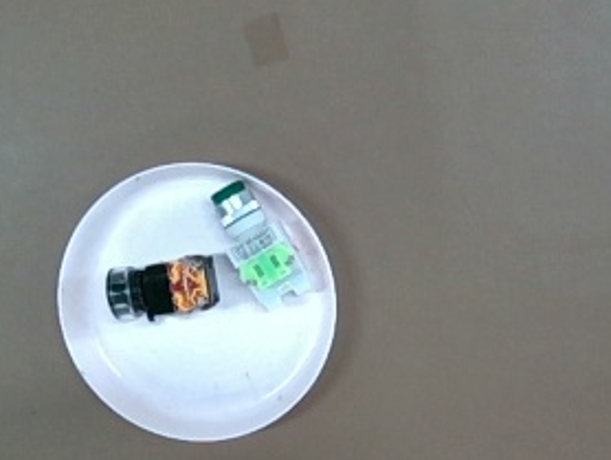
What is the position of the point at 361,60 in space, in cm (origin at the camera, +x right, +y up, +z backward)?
(3.7, 10.8, -56.1)

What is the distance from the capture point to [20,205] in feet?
1.95

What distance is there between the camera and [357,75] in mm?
562

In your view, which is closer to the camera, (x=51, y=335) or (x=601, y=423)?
(x=601, y=423)

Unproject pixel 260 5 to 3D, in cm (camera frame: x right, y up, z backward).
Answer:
(-2.8, 14.3, -56.8)

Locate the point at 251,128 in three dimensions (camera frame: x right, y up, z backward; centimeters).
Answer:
(-3.4, 6.5, -57.3)

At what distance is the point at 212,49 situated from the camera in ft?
1.88

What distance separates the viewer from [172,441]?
23.28 inches

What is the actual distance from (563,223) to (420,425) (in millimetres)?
166

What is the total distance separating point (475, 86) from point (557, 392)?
21.0 cm

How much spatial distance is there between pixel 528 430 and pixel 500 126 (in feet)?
0.67

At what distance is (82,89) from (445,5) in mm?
243

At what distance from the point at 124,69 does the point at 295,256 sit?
168mm

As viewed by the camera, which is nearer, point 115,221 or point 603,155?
point 603,155

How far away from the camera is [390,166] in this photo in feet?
1.85

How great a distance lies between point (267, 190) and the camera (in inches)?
21.95

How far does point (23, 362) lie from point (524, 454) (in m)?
0.35

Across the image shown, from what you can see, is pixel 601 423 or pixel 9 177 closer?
pixel 601 423

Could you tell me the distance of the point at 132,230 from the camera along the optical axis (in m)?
0.58

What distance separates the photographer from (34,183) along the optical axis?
593 millimetres

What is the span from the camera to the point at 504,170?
55.3 cm
